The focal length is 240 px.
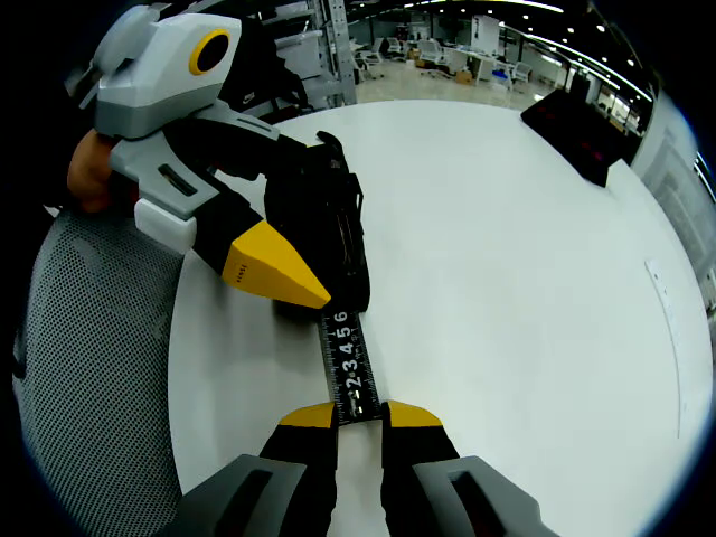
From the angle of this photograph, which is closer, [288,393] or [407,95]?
[288,393]

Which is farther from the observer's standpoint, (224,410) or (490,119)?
(490,119)

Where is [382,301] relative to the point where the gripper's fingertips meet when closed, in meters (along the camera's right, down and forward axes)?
(0.011, -0.051, 0.031)

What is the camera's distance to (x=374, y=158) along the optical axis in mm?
234

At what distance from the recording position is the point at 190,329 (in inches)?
6.22

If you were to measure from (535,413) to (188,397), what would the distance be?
0.248m

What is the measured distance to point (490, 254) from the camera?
166 mm

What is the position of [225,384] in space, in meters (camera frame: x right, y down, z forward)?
(-0.094, 0.069, 0.136)

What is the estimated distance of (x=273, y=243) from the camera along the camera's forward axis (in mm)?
97

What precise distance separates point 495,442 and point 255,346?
0.171 m

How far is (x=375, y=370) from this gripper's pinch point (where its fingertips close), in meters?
0.016

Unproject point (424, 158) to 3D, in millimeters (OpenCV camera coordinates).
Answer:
(72, -140, 229)

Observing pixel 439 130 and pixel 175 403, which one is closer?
pixel 175 403

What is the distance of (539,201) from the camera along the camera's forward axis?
0.627 ft

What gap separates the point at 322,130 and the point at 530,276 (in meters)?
0.344

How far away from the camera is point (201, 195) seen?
3.15 inches

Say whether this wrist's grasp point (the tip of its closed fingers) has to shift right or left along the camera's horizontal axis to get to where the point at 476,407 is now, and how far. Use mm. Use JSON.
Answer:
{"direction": "right", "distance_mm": 67}

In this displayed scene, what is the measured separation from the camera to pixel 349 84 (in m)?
0.749

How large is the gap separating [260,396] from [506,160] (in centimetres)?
35.1

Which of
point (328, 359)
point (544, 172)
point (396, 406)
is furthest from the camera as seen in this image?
point (544, 172)

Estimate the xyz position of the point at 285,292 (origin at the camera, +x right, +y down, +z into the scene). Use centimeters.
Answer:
(-3.3, 0.3, 10.2)

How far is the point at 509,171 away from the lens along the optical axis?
0.215 meters

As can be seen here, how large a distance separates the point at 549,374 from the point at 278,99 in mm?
1115

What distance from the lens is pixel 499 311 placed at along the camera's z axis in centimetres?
14.5

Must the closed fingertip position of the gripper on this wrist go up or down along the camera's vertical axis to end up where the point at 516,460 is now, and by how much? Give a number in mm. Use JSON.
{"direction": "down", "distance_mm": 51}

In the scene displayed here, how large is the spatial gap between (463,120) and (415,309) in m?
0.334

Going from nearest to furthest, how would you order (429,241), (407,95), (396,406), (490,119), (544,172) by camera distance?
1. (396,406)
2. (429,241)
3. (544,172)
4. (490,119)
5. (407,95)
